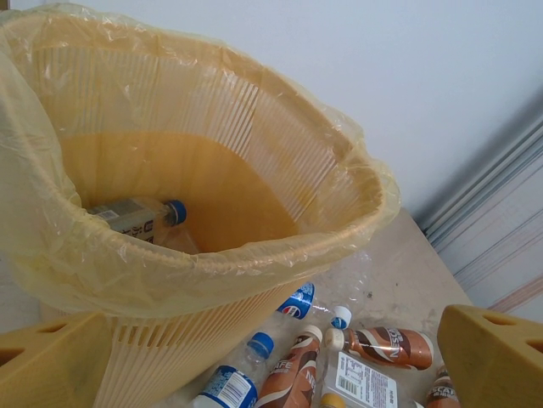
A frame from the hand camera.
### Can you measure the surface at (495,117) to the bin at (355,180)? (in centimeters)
70.3

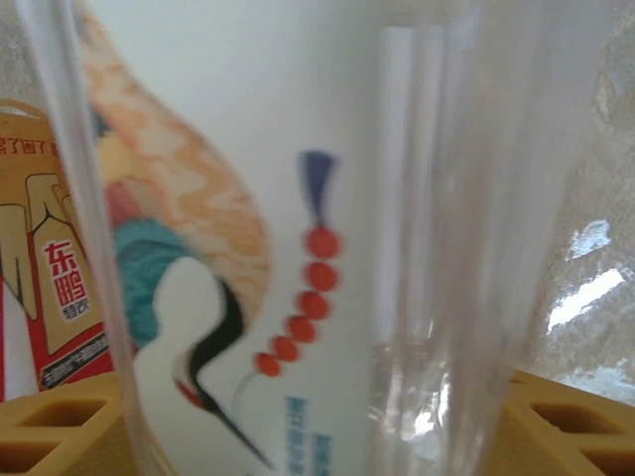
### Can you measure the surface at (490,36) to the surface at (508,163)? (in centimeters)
2.7

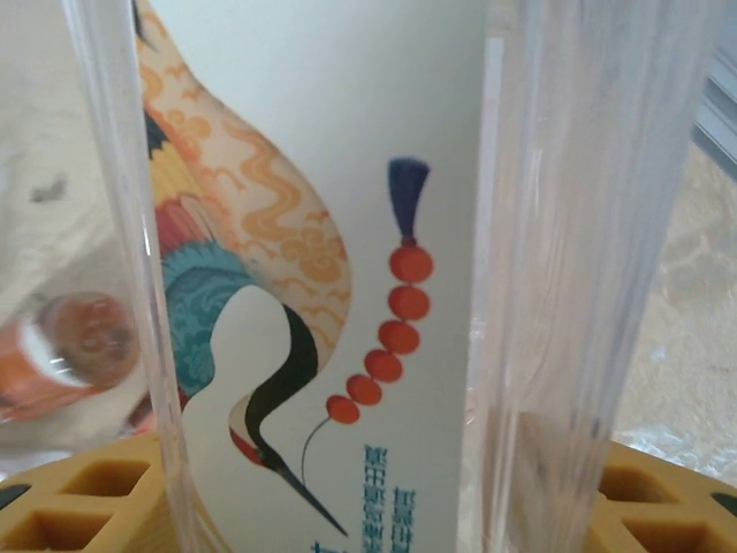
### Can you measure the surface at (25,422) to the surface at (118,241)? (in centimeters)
12.9

